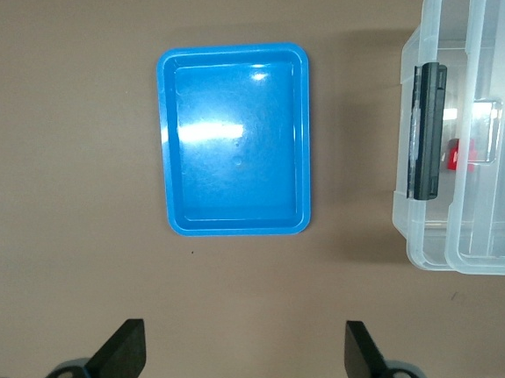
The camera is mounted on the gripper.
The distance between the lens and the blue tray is sixty-two centimetres.
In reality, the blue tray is twenty-six centimetres wide.
